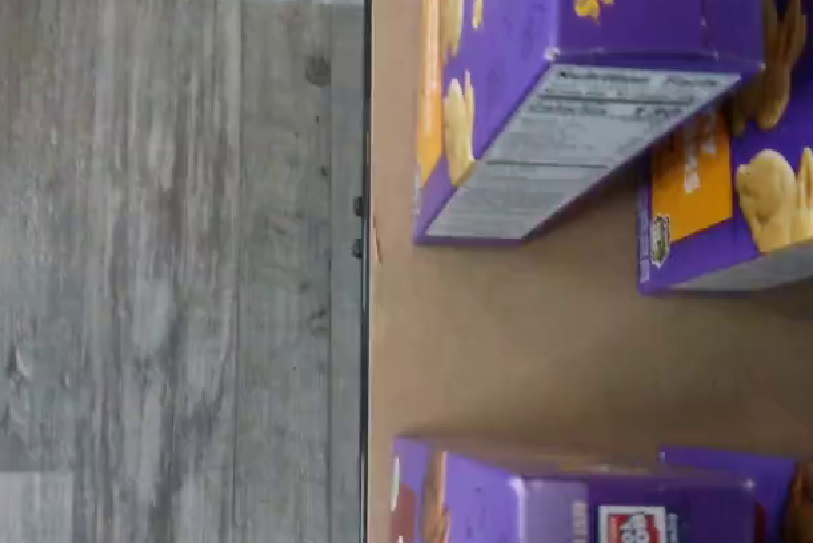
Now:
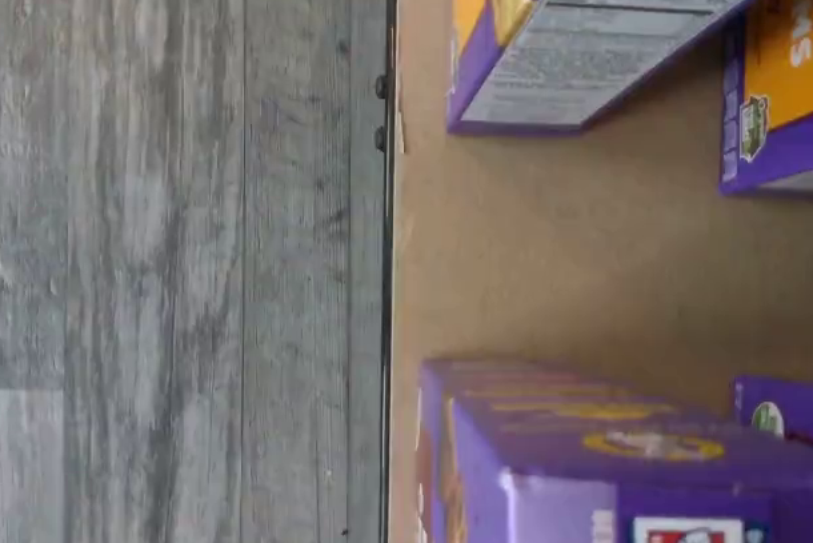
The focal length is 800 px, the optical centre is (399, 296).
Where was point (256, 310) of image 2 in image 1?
[247, 397]
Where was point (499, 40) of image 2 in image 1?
[453, 182]
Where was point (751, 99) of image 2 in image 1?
[657, 217]
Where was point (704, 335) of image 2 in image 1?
[631, 411]
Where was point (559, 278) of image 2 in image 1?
[509, 364]
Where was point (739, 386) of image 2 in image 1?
[662, 452]
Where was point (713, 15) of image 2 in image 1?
[608, 167]
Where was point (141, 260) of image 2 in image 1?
[147, 355]
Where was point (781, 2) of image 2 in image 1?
[675, 143]
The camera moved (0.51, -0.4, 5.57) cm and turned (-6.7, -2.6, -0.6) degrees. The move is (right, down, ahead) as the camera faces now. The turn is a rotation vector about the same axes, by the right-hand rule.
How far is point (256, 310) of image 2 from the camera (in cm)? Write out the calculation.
Same point in image 1: (247, 397)
Lens distortion: small
Without the rotation = (247, 397) rotated by (6.7, 2.6, 0.6) degrees = (285, 301)
Disparity in x = 285 − 256 = 29 px
Pixels from centre = 285 − 399 = -114 px
Depth = (focal length × move right − pixels from centre × move ahead) ÷ disparity = (800 × 0.51 − (-114) × 5.57) ÷ 29 = (408 − (-634.98)) ÷ 29 = 1042.98 ÷ 29 = 36.0 cm
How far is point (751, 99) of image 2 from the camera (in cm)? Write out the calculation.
Same point in image 1: (657, 217)
Lens distortion: small
Without the rotation = (657, 217) rotated by (6.7, 2.6, 0.6) degrees = (704, 122)
Disparity in x = 704 − 751 = -47 px
Pixels from centre = 704 − 399 = 305 px
Depth = (focal length × move right − pixels from centre × move ahead) ÷ disparity = (800 × 0.51 − 305 × 5.57) ÷ (-47) = (408 − 1698.85) ÷ (-47) = -1290.85 ÷ (-47) = 27.5 cm
